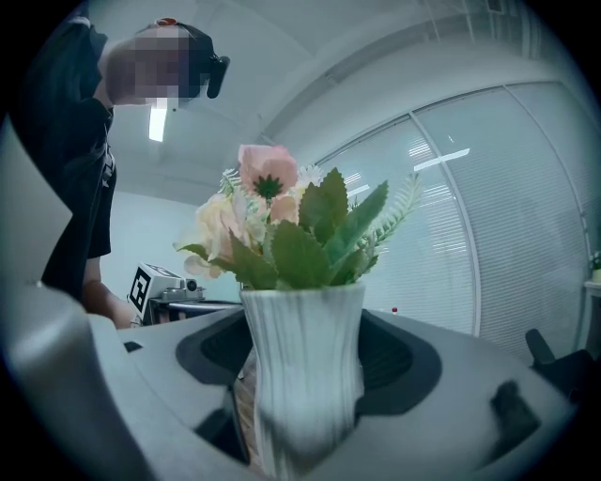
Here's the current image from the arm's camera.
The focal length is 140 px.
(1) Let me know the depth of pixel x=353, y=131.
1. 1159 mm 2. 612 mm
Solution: 1
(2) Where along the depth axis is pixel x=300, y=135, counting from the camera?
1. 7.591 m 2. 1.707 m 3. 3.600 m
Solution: 2
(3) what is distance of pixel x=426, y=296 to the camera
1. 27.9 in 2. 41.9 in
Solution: 1
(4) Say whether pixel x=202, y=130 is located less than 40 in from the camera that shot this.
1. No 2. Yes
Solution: 1
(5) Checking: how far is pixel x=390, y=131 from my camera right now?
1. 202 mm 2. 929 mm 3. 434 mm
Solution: 2
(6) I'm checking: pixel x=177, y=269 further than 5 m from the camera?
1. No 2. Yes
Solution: 1
